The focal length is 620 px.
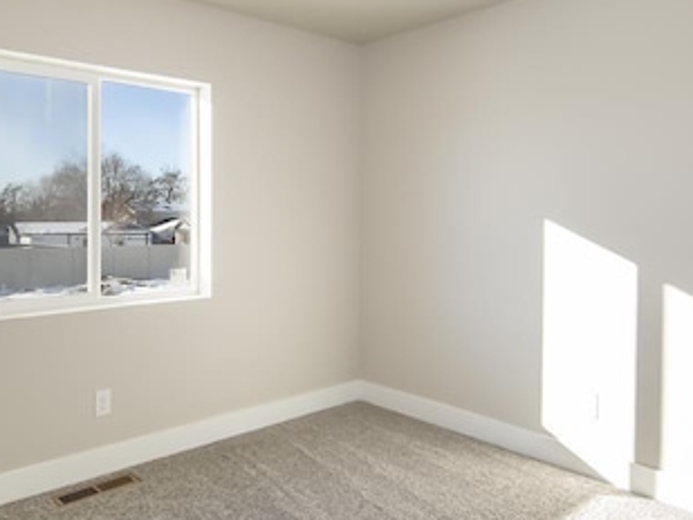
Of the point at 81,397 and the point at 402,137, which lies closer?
the point at 81,397

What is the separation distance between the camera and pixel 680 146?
9.94ft

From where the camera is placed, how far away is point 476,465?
3.40 m

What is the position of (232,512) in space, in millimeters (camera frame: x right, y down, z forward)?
(-519, 1115, 2711)

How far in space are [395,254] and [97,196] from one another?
6.52ft

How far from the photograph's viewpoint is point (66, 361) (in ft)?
9.44

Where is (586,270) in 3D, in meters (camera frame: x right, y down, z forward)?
(1.17, 0.05, 3.34)

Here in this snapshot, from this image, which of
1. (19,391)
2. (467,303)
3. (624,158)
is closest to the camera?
(19,391)

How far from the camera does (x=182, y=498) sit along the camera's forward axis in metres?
2.80

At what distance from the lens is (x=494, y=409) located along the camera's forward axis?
375 centimetres

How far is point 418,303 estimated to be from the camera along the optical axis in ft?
13.4

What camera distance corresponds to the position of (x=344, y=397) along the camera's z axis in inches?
171

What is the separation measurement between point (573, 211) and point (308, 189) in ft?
5.17

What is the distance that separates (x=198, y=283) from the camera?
356 centimetres

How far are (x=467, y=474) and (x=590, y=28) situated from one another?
231cm

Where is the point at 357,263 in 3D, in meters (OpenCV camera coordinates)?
(0.05, 0.02, 4.45)

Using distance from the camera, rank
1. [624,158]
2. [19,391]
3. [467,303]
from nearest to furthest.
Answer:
1. [19,391]
2. [624,158]
3. [467,303]

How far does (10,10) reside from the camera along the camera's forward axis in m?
2.62

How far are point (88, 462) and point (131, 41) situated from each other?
215 cm

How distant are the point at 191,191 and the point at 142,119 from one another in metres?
0.49

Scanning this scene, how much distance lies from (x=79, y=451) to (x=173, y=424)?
21.7 inches

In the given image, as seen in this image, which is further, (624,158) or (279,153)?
(279,153)
